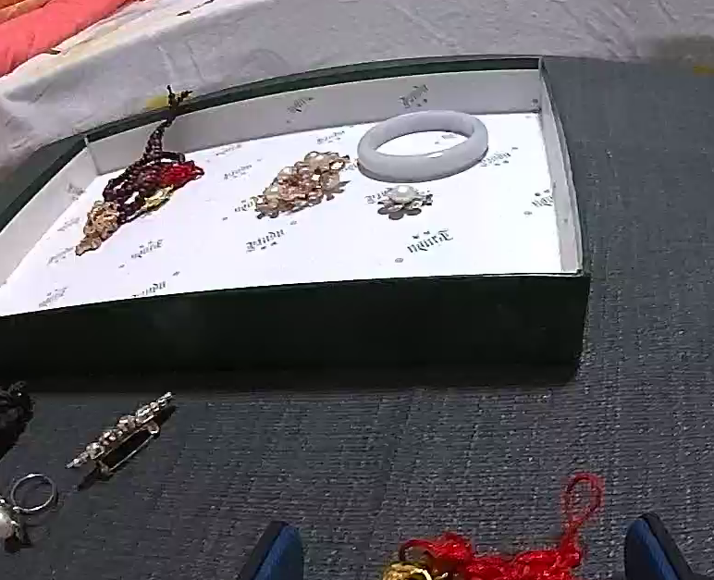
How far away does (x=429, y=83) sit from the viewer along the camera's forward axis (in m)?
0.320

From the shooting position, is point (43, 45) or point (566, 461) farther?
point (43, 45)

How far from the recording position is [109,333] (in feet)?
0.633

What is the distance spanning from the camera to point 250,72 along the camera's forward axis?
1.863 ft

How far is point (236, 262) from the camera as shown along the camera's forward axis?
25.0cm

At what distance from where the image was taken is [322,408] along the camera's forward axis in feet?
0.570

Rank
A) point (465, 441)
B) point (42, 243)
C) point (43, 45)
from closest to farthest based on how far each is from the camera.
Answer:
point (465, 441), point (42, 243), point (43, 45)

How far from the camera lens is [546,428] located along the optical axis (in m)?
0.149

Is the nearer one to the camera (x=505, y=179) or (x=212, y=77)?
(x=505, y=179)

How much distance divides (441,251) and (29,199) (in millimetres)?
286

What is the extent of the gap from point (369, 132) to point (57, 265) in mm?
193

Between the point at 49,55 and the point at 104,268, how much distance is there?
99.4 cm

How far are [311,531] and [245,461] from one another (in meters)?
0.034

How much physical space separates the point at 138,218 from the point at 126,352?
0.459ft

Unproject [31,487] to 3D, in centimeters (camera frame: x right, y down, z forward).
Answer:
(-12.4, 6.5, 17.7)

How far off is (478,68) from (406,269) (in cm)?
16.1

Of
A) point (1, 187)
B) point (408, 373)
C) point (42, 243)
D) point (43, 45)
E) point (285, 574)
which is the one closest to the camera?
point (285, 574)

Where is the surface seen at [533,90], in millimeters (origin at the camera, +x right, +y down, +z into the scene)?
(97, -119, 306)

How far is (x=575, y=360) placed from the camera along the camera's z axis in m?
0.165

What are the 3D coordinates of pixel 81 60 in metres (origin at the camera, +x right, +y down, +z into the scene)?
(-0.370, -0.310, 0.643)

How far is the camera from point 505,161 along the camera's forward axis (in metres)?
0.271

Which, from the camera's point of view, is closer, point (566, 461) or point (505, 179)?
point (566, 461)

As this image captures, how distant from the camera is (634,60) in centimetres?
44.0
